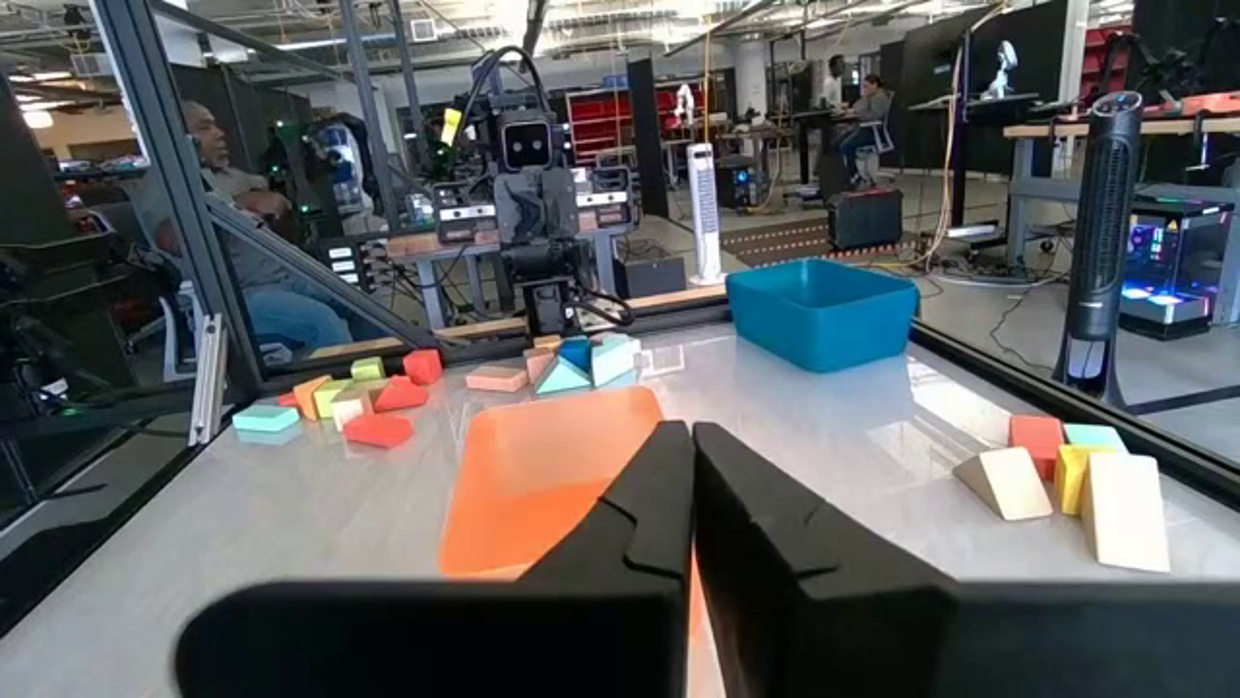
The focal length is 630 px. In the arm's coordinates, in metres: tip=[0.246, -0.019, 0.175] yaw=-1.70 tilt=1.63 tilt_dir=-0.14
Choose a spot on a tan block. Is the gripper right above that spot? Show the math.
Tan block: at (996, 474)
Spot straight below the gripper: below the picture
Gap right in the picture: about 0.201 m
Gap up in the picture: about 0.238 m
Picture right, in the arm's axes = (cos(yaw), sin(yaw)) = (cos(-1.70), sin(-1.70)) = (-0.129, -0.992)
Picture up, in the arm's axes = (-sin(yaw), cos(yaw)) = (0.992, -0.129)
Move = gap right * picture right + gap up * picture up = 0.201 * (-0.129, -0.992) + 0.238 * (0.992, -0.129) = (0.210, -0.230) m
Goal = tip + move = (0.246, -0.019) + (0.210, -0.230) = (0.456, -0.249) m
Length of the move = sqrt(0.210^2 + (-0.230)^2) = 0.311 m
Lined up (within 0.02 m)? 0.311 >= 0.02, so no
